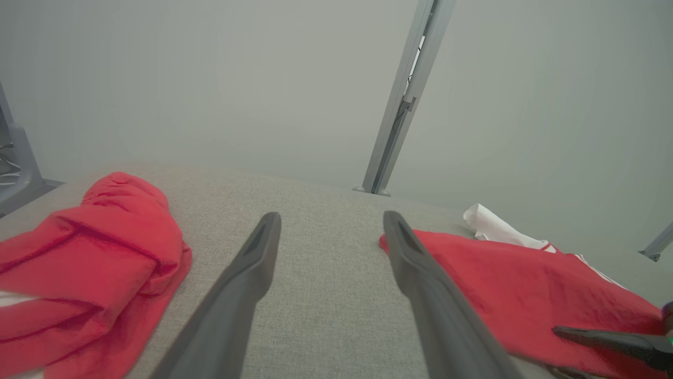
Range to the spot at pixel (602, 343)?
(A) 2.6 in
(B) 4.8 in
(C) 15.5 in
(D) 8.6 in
D
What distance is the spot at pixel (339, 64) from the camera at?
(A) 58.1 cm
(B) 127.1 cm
A
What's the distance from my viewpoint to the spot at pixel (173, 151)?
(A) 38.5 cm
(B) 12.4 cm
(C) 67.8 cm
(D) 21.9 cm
C
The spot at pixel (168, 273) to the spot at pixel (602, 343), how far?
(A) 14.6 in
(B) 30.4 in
A
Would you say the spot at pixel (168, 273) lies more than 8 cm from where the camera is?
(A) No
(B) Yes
B
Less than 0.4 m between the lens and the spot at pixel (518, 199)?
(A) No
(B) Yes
A
